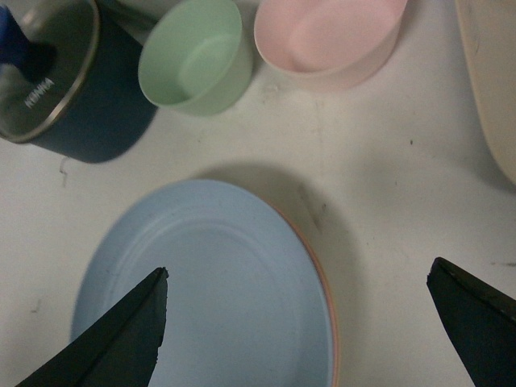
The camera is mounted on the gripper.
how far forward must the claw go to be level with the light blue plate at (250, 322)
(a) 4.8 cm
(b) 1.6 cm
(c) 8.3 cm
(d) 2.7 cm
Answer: c
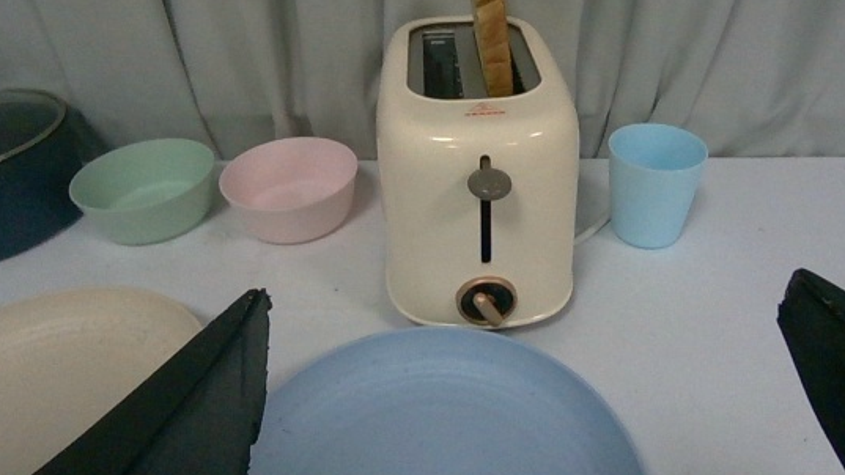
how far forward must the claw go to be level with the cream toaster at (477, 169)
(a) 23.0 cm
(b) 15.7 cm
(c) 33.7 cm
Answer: a
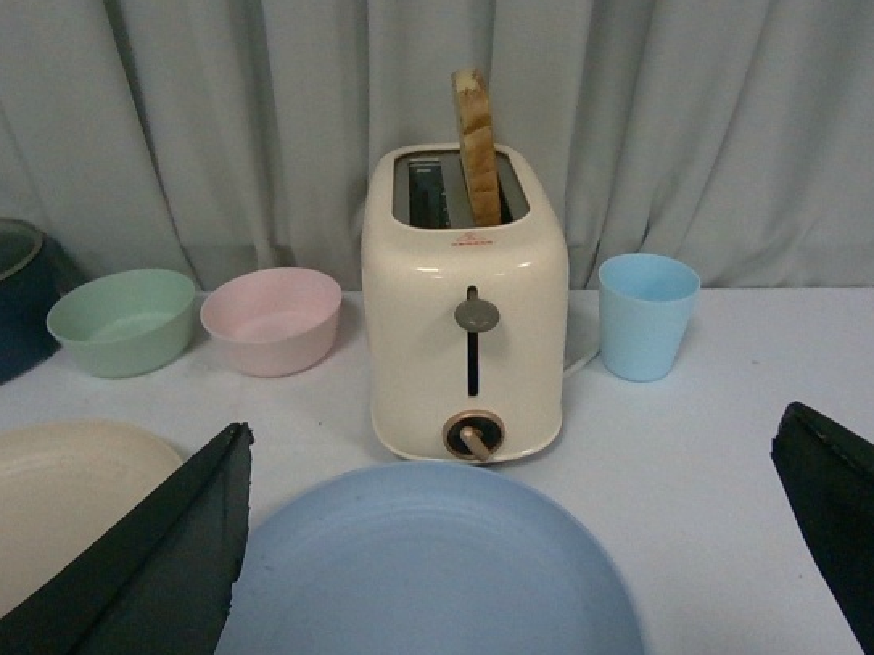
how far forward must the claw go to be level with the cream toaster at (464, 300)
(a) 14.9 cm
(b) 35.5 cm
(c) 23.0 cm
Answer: c
